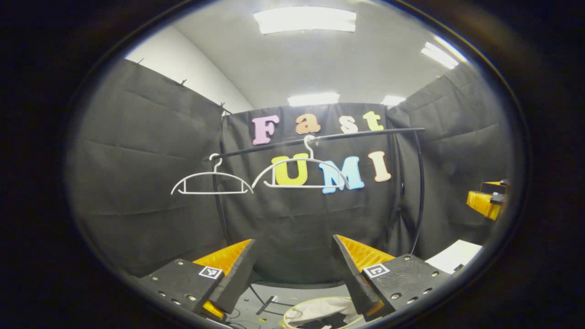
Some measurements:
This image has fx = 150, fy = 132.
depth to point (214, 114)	1.33 meters
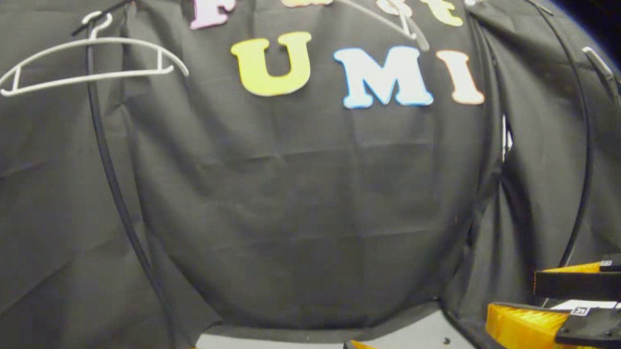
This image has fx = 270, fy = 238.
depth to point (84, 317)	0.52 meters
